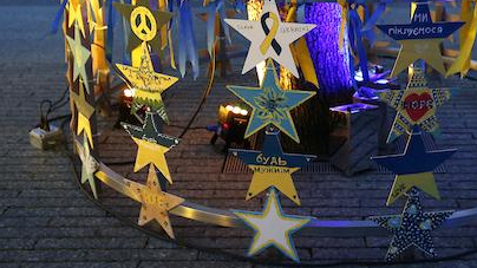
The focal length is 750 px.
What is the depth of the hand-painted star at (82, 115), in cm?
434.0
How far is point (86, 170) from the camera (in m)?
4.430
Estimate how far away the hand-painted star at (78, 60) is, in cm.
419.5
